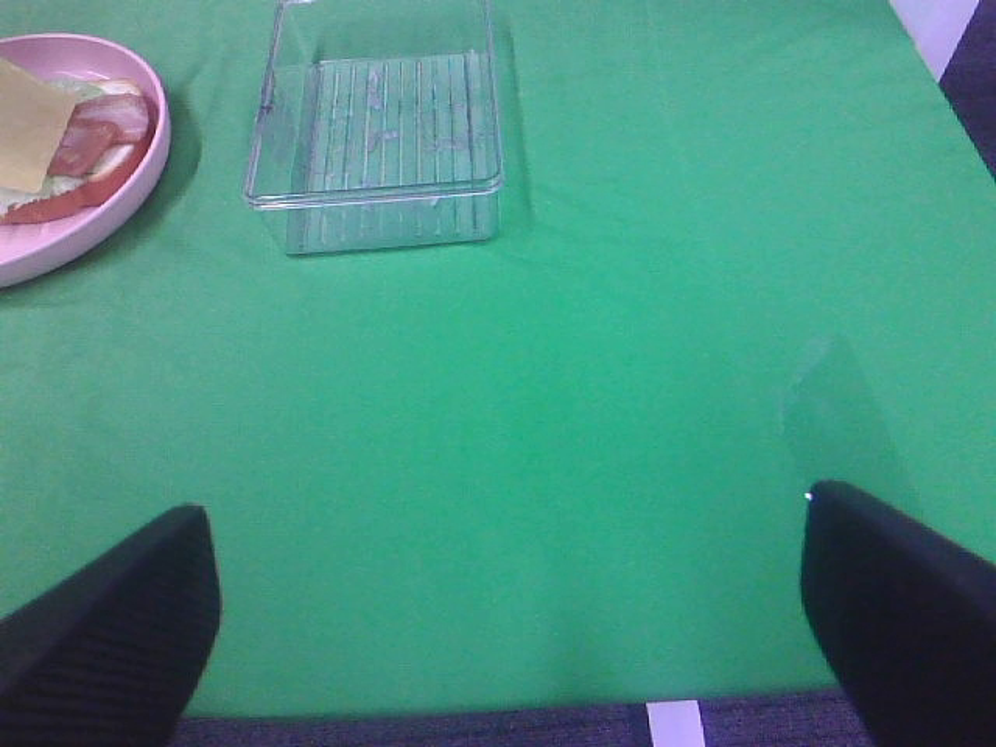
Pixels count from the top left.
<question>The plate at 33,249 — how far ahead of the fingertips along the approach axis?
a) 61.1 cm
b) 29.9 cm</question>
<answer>b) 29.9 cm</answer>
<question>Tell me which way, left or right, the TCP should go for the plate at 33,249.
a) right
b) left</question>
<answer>b) left</answer>
